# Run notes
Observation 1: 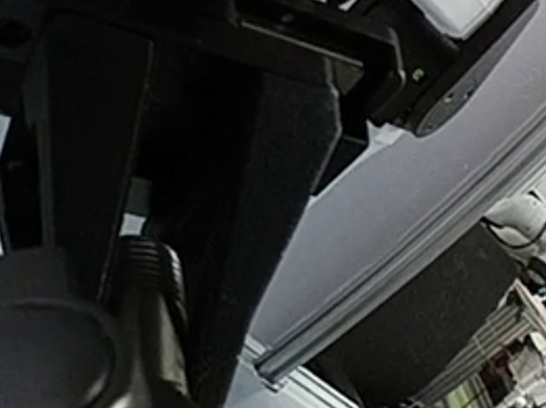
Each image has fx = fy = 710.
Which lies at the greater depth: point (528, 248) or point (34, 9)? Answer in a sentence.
My answer is point (528, 248).
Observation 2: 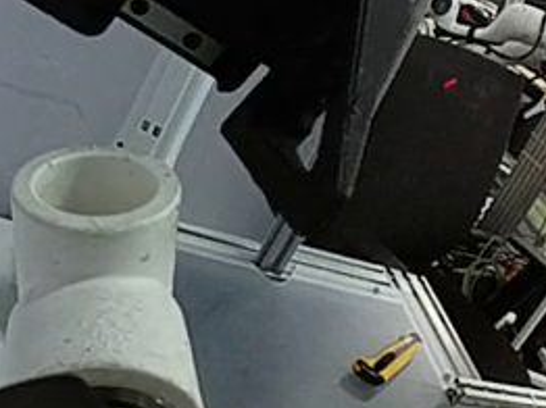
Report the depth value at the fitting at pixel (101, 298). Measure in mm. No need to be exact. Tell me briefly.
117 millimetres, roughly.
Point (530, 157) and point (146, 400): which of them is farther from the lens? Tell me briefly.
point (530, 157)
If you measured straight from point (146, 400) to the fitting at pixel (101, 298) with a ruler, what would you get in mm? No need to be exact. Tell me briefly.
Roughly 20 millimetres in a straight line.
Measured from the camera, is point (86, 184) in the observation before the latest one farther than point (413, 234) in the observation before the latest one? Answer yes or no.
no
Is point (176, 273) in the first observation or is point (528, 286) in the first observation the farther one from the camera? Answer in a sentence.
Point (528, 286) in the first observation is more distant.
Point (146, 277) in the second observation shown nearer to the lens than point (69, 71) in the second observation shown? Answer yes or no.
yes
